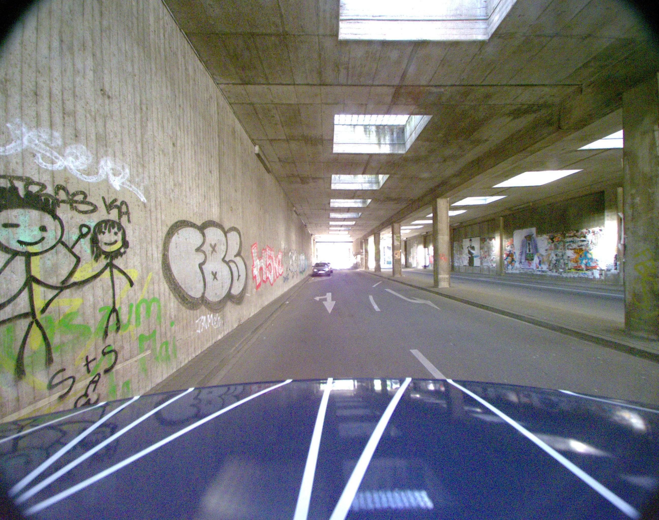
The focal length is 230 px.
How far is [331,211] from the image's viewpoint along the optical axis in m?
15.5

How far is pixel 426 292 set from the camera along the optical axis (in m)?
10.3

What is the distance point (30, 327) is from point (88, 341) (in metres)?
0.47

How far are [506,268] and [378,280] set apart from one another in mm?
9764

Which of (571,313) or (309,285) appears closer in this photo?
(571,313)

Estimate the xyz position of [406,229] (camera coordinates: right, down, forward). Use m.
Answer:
(8.63, -3.79, 26.19)

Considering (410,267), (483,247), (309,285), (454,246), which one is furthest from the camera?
(410,267)

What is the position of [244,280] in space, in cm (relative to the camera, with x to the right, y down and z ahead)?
(-219, 46, 586)

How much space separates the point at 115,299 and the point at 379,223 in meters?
20.1

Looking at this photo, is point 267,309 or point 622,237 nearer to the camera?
point 622,237

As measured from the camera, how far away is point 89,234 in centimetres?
208

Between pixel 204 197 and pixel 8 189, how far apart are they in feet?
8.48

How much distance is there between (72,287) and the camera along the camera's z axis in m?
1.94

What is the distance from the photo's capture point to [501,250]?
1763 centimetres

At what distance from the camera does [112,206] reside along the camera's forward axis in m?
2.31

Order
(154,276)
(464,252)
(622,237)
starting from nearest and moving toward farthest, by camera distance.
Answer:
(154,276) < (622,237) < (464,252)

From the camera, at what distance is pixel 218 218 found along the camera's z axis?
4531 mm

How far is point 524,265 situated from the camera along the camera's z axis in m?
15.8

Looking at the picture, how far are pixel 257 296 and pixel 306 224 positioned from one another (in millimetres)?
15662

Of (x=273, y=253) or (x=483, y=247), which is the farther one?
(x=483, y=247)

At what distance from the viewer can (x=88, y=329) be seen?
2.04 metres

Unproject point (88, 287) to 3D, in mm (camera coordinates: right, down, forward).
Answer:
(-2120, 221, 2023)

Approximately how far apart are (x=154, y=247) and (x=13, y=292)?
1.32m
